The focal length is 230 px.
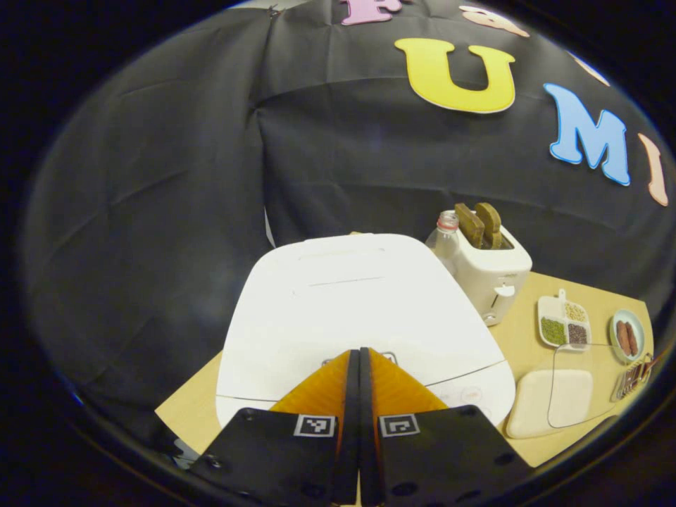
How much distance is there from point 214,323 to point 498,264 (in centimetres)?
92.9

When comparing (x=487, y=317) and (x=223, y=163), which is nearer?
(x=487, y=317)

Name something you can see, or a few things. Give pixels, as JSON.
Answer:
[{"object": "closed rice cooker", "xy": [357, 310]}]

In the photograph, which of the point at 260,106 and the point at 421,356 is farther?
the point at 260,106

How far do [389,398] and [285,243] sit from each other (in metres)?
0.921

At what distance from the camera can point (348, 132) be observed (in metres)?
0.599

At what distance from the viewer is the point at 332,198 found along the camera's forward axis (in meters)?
0.743

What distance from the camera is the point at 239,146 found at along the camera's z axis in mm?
667

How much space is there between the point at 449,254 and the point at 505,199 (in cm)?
36.8

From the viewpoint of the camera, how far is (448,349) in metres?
0.159

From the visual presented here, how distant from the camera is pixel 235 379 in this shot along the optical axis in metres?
0.147

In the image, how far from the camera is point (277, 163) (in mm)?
752

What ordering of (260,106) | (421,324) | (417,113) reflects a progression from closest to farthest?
(421,324) < (417,113) < (260,106)

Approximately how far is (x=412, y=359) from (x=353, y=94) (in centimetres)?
74.2

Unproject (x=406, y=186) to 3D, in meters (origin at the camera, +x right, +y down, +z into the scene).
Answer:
(0.200, -0.228, 0.616)

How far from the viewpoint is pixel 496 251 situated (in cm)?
32.2

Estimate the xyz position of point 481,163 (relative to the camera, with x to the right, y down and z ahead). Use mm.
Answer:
(390, -287, 483)

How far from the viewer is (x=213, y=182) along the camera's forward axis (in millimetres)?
638
